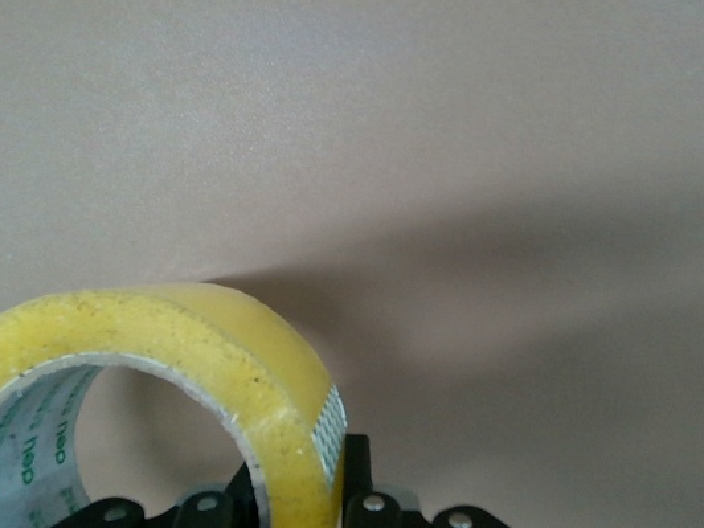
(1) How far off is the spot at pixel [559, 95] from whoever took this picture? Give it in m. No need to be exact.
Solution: 0.18 m.
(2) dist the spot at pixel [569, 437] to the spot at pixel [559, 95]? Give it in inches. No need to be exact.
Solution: 5 in.
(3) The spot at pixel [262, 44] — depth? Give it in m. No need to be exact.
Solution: 0.19 m.
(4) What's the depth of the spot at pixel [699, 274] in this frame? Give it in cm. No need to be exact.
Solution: 19 cm.
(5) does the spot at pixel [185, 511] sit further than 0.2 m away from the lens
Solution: No.
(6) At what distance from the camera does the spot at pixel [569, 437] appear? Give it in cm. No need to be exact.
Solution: 20 cm.
